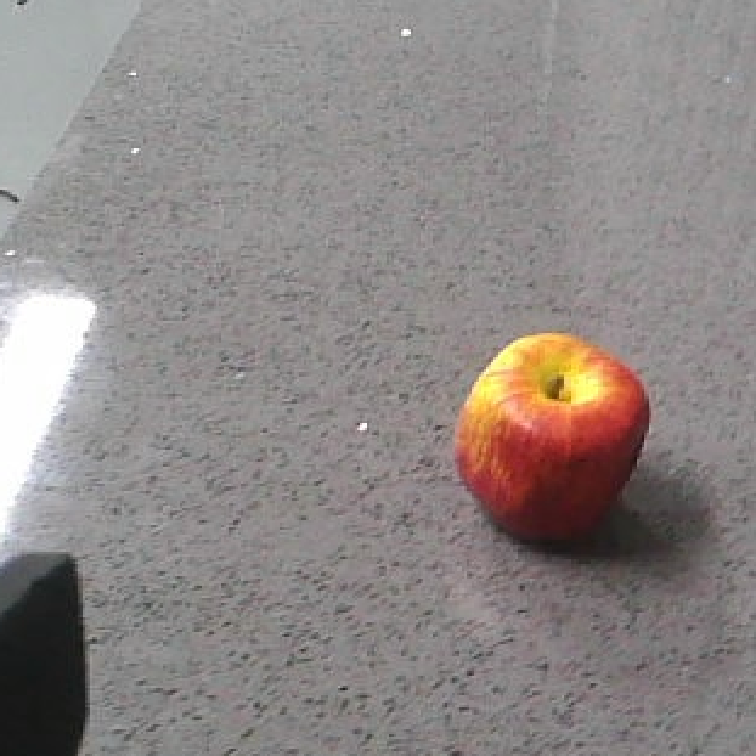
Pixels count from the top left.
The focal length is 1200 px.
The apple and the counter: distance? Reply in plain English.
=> The distance of the apple from the counter is about 40.0 centimeters.
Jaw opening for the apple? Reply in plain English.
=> The span of the apple from edge to edge is 6.6 centimeters.
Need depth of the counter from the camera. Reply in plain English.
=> The depth at the counter is 75.2 centimeters.
